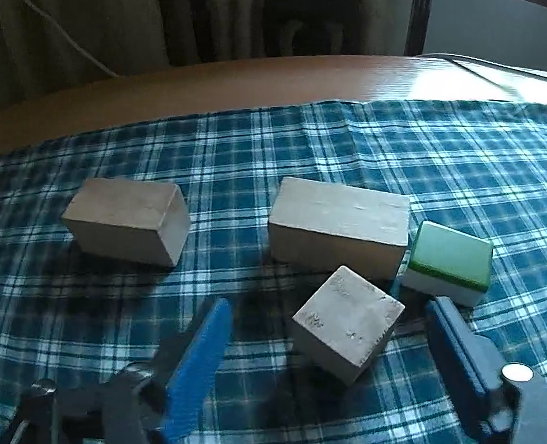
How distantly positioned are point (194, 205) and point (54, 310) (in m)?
0.099

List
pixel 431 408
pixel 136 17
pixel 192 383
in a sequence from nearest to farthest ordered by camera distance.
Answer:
pixel 192 383, pixel 431 408, pixel 136 17

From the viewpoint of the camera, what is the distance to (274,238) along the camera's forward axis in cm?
15.6

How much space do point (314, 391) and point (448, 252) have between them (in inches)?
3.29

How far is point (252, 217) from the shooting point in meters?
0.190

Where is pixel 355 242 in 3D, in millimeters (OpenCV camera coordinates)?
(34, 9, 144)

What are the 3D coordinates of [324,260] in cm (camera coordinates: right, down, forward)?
(2.3, 1.7, 15.8)

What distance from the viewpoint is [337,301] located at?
124mm

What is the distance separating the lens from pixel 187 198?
203 mm

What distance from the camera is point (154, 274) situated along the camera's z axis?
169 millimetres

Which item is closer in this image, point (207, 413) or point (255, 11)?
point (207, 413)

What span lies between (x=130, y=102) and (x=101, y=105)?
3.3 cm

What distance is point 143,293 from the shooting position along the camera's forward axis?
16.2 centimetres

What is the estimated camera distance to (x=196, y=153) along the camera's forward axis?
0.230m

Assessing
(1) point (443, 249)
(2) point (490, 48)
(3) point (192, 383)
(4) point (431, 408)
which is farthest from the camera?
(2) point (490, 48)

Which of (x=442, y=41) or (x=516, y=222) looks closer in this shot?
(x=516, y=222)

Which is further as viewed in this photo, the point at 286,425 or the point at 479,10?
the point at 479,10

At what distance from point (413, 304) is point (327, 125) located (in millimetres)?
143

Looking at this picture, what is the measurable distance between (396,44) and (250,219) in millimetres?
490

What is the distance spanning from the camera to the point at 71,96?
1.035 feet

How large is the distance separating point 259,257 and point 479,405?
0.126 metres

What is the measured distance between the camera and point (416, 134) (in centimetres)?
23.3

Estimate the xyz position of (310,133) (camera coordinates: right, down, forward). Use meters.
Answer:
(0.025, -0.060, 0.236)
